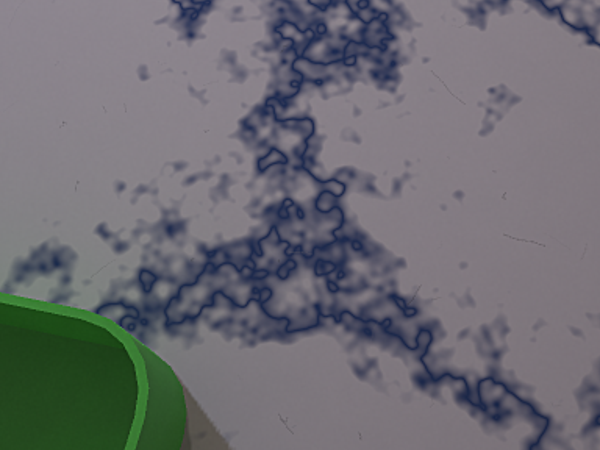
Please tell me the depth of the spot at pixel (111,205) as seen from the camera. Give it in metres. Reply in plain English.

Along the camera's viewing axis, the spot at pixel (111,205) is 0.295 m out.

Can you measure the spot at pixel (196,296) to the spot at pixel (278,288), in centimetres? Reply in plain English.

The distance of the spot at pixel (196,296) from the spot at pixel (278,288) is about 2.6 cm.

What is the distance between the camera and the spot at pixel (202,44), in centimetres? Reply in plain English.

In this image, the depth of the spot at pixel (202,44) is roughly 31.2 cm.

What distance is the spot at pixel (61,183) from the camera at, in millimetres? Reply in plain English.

The spot at pixel (61,183) lies at roughly 299 mm from the camera.

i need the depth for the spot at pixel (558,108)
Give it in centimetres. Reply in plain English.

From where the picture was taken, the spot at pixel (558,108) is about 28.9 cm away.

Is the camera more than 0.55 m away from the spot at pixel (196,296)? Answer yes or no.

no

